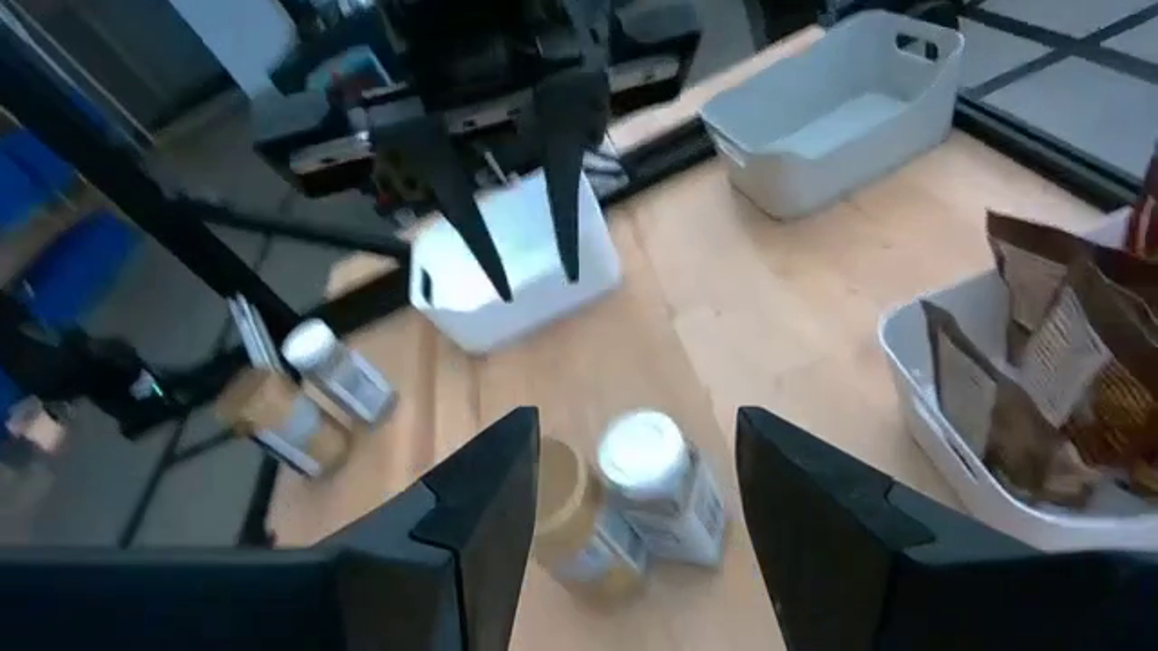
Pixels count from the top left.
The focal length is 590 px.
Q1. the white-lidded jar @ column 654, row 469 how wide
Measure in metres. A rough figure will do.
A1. 0.05 m.

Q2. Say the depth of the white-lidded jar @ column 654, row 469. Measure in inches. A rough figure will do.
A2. 11 in.

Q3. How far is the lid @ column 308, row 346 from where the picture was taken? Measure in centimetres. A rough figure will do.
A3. 52 cm.

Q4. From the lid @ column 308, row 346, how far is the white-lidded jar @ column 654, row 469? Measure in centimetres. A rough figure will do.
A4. 36 cm.

